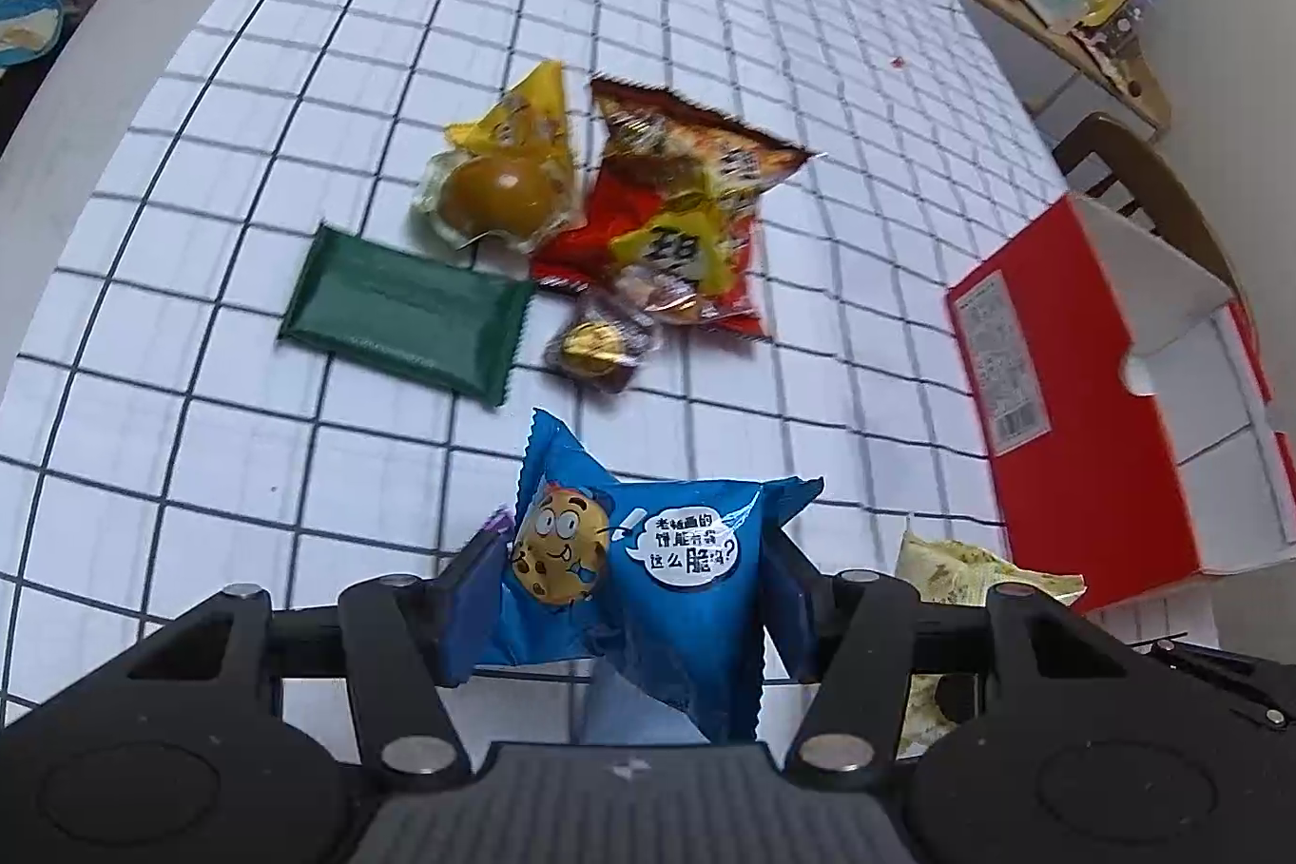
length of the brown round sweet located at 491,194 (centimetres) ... 5.0
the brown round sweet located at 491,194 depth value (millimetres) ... 267
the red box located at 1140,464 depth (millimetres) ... 265
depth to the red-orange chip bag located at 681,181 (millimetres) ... 269
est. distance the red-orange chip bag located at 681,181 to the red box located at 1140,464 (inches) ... 9.7
